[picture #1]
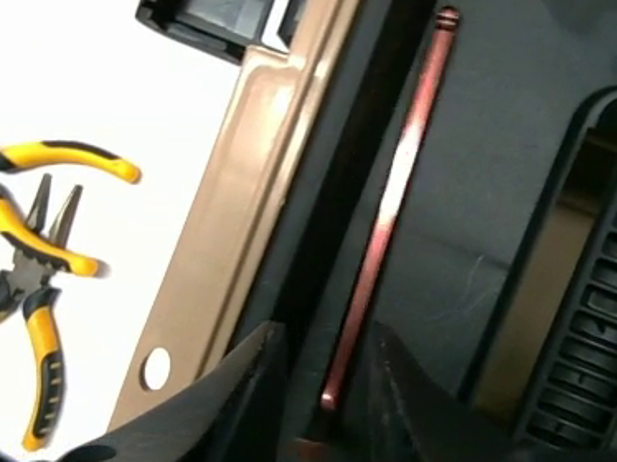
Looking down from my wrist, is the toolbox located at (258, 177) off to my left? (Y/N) Y
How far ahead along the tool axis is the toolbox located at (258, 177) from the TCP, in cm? 6.0
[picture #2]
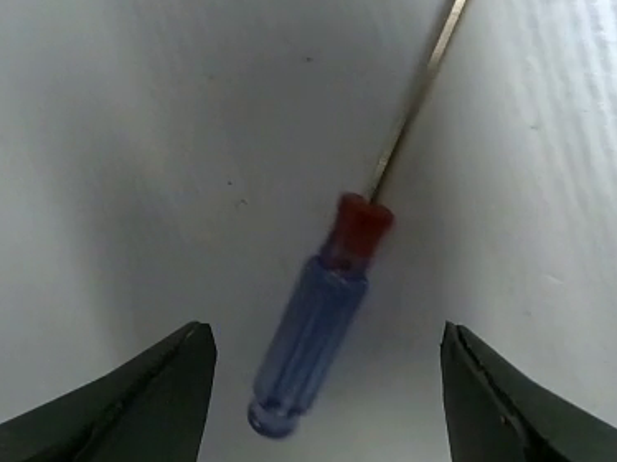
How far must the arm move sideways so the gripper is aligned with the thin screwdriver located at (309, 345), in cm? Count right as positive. -0.6
